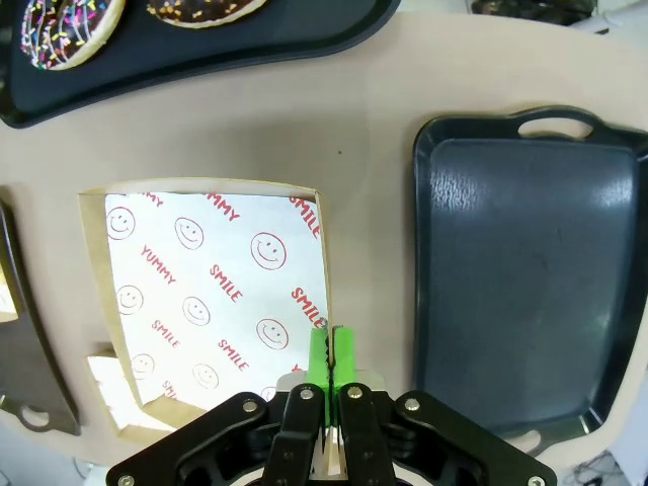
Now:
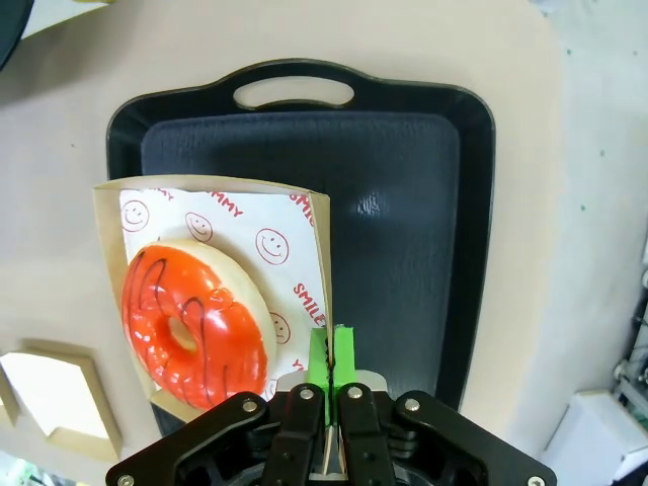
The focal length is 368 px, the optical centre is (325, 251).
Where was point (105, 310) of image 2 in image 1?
[362, 314]
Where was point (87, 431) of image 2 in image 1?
hidden
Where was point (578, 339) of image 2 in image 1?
hidden
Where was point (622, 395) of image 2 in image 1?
out of view
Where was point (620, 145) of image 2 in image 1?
out of view
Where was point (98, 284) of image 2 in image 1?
[359, 290]
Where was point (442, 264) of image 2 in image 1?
[625, 254]
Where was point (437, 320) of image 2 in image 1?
[618, 295]
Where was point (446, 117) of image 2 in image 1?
[631, 150]
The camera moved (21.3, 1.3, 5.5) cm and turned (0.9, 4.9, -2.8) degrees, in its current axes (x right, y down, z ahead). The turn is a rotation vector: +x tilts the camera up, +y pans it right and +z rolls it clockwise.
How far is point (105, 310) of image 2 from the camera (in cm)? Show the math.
Match in image 1: (362, 314)
Lens distortion: too large to triangulate
Depth ≈ 30.7 cm
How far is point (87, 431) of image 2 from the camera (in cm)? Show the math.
Match in image 1: hidden, so can't triangulate
Depth ≈ 35.6 cm
